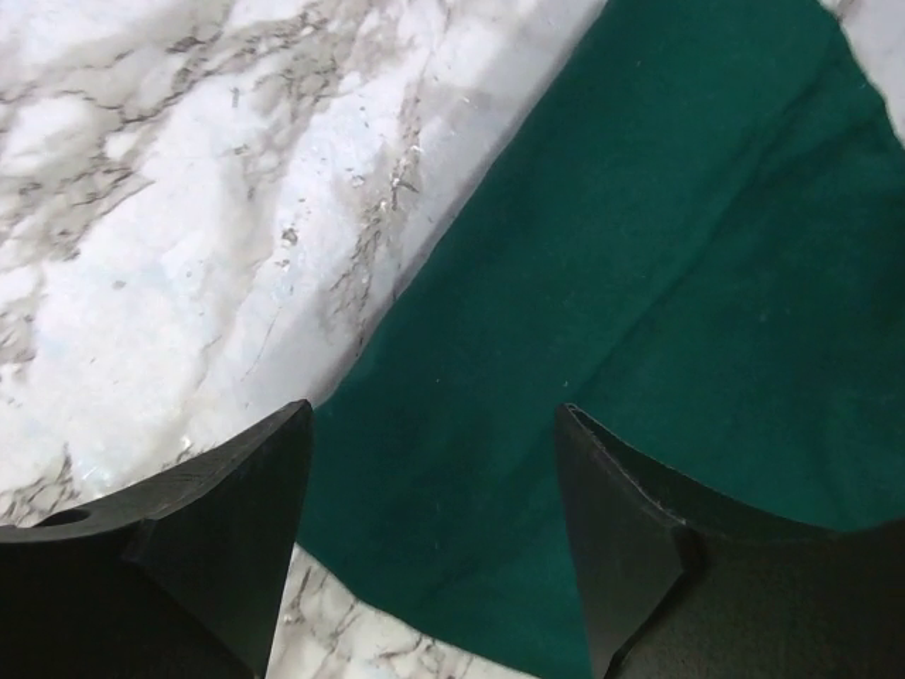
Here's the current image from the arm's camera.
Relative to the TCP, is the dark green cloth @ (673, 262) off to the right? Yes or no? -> Yes
